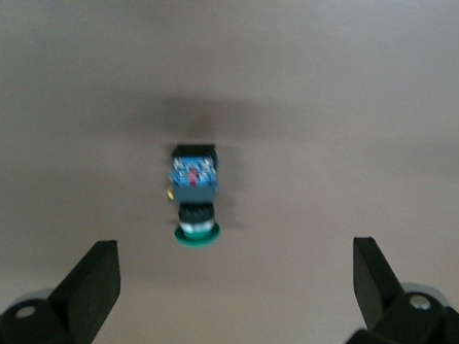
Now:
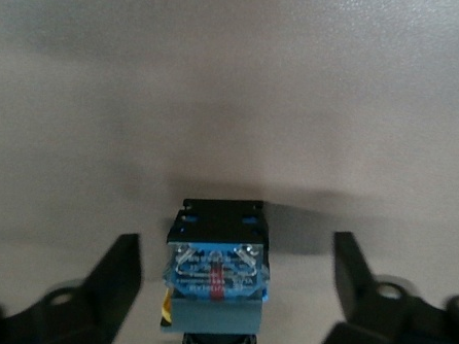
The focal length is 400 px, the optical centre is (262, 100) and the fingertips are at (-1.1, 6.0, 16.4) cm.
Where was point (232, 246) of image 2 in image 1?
[203, 160]
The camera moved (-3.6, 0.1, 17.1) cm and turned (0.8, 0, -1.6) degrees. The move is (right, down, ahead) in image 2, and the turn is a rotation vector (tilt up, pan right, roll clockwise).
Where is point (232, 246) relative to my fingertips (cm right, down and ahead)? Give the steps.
Same point in image 1: (203, 160)
Lens distortion: small
With the camera's turn undone = (203, 160) rotated by (-0.8, 0, 1.6) degrees = (201, 164)
Disparity in y = 164 - 246 = -82 px
Pixels from centre = 164 - 100 = 64 px
Depth = (focal length * move down - pixels from centre * move ahead) / disparity = (400 * 0.1 - 64 * 17.1) / (-82) = (40 - 1094.4) / (-82) = -1054.4 / (-82) = 12.9 cm
Right of the camera = (x - centre x) * depth / focal length = (232 - 262) * 12.9 / 400 = -1.0 cm
Down from the camera = (y - centre y) * depth / focal length = (246 - 100) * 12.9 / 400 = 4.7 cm
Offset = (right, down, depth) - fingertips = (-1.0, 4.7, 12.9) - (-1.1, 6.0, 16.4) = (0.1, -1.3, -3.5) cm
Is that point where the fingertips would close? maybe
